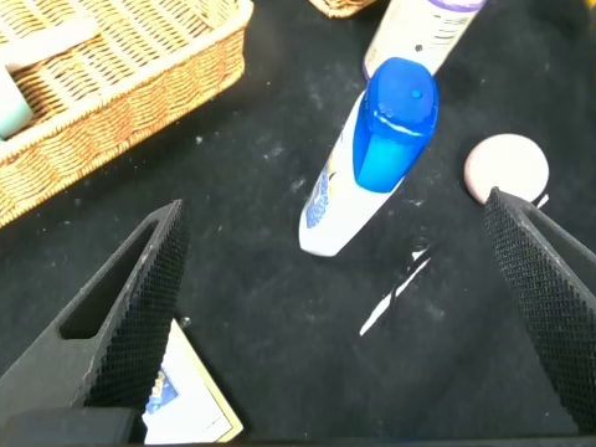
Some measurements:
> Where along the depth axis is the spot at (571, 294), counting from the camera in m?
approximately 0.085 meters
> Depth of the spot at (440, 82) from the viewer in m?
approximately 0.401 meters
> How far apart, point to point, are the spot at (571, 294) and the spot at (109, 196) in m?
approximately 0.295 meters
